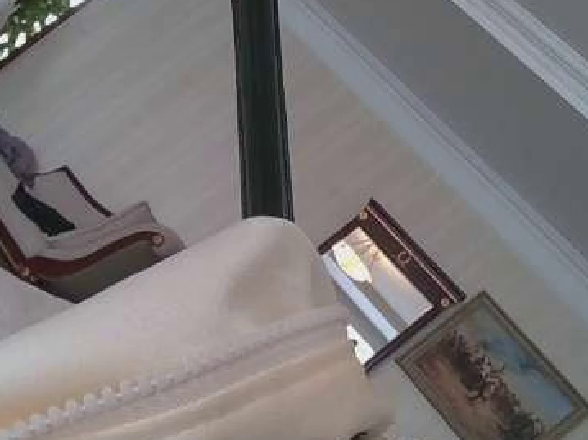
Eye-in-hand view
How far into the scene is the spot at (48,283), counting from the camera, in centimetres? 296.1 centimetres
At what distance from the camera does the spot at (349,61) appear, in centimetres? 408.9 centimetres
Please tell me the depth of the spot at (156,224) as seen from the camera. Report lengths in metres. 3.042 metres
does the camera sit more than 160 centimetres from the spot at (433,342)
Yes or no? yes
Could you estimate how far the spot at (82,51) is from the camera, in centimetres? 428.7 centimetres
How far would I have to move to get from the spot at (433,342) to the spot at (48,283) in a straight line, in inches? 78.5 inches
